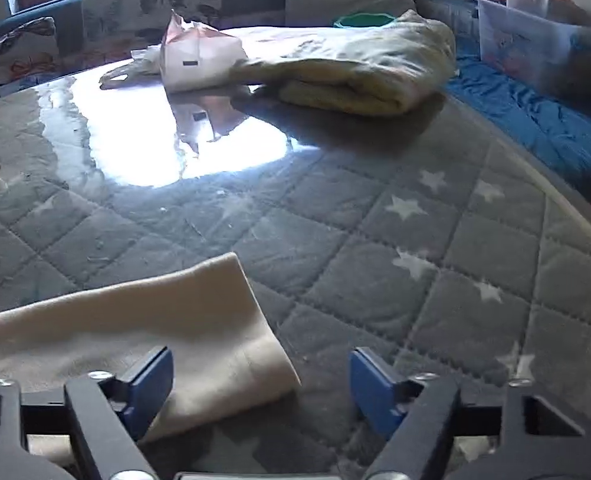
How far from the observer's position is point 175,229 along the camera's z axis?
0.250 metres

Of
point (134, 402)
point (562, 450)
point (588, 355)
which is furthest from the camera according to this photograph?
point (588, 355)

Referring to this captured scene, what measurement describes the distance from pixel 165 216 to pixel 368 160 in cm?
14.1

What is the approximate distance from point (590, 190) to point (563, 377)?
923mm

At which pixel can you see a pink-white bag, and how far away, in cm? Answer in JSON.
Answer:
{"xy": [202, 56], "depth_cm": 40.8}

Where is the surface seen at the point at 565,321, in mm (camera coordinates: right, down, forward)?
(132, 38, 182)

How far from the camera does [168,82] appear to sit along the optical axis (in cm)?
41.5

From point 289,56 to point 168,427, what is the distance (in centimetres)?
40.8

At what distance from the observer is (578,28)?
99.4cm

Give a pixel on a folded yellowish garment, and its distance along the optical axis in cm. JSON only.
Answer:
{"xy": [355, 71], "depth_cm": 33.6}

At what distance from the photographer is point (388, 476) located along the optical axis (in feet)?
0.193

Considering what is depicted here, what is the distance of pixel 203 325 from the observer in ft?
0.573

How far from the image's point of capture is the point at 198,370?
160 mm

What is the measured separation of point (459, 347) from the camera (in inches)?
6.96

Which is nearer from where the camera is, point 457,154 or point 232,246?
point 232,246

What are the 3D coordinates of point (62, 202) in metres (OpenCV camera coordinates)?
(-0.166, -0.028, 0.282)

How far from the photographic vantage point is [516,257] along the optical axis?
21.8 cm

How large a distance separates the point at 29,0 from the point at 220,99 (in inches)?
80.20

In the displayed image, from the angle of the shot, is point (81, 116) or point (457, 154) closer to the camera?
point (457, 154)
